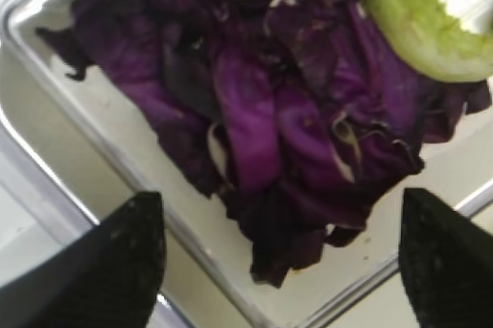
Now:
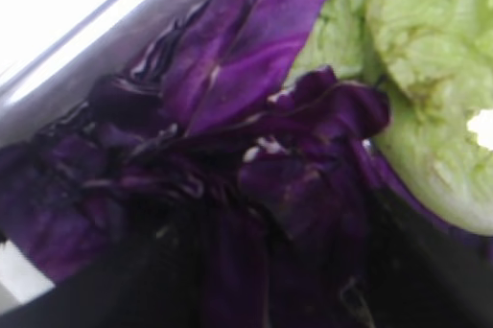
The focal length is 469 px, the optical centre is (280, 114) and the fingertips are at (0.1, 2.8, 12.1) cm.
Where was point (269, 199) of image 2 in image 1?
[287, 37]
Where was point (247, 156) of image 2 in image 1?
[273, 4]
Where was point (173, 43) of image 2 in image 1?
out of view
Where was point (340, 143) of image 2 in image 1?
[339, 6]
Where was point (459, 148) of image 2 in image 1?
[431, 14]
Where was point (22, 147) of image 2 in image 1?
out of view
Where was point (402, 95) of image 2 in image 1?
out of view
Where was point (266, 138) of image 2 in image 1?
out of view
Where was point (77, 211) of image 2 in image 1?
[142, 47]
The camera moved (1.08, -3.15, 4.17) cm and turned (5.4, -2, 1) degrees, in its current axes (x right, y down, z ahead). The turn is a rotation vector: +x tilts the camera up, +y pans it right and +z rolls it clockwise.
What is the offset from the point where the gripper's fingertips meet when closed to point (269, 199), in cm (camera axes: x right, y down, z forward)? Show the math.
Same point in image 1: (287, 37)
Lens distortion: small
Corrected for the turn = (287, 37) rotated by (-5.4, 2, -1) degrees = (302, 82)
Shift in y = 82 - 199 = -117 px
Pixels from centre = 82 - 114 = -32 px
Depth = (focal length · move down - pixels from centre · move ahead) / shift = (469 · (-3.15) - (-32) · 4.17) / (-117) = (-1477.35 - (-133.44)) / (-117) = -1343.91 / (-117) = 11.5 cm
Right of the camera = (x - centre x) · depth / focal length = (269 - 280) · 11.5 / 469 = -0.3 cm
Down from the camera = (y - centre y) · depth / focal length = (199 - 114) · 11.5 / 469 = 2.1 cm
From the fingertips = (right, down, depth) - fingertips = (-0.3, 2.1, 11.5) - (0.1, 2.8, 12.1) = (-0.4, -0.7, -0.6) cm
Is that point where the fingertips would close? yes
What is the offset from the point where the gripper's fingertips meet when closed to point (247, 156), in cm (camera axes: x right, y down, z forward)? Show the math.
Same point in image 1: (273, 4)
Lens distortion: small
Corrected for the turn = (273, 4) rotated by (-5.4, 2, -1) degrees = (288, 50)
Shift in y = 50 - 156 = -106 px
Pixels from centre = 50 - 114 = -64 px
Depth = (focal length · move down - pixels from centre · move ahead) / shift = (469 · (-3.15) - (-64) · 4.17) / (-106) = (-1477.35 - (-266.88)) / (-106) = -1210.47 / (-106) = 11.4 cm
Right of the camera = (x - centre x) · depth / focal length = (247 - 280) · 11.4 / 469 = -0.8 cm
Down from the camera = (y - centre y) · depth / focal length = (156 - 114) · 11.4 / 469 = 1.0 cm
From the fingertips = (right, down, depth) - fingertips = (-0.8, 1.0, 11.4) - (0.1, 2.8, 12.1) = (-0.9, -1.8, -0.7) cm
Is that point where the fingertips would close? no
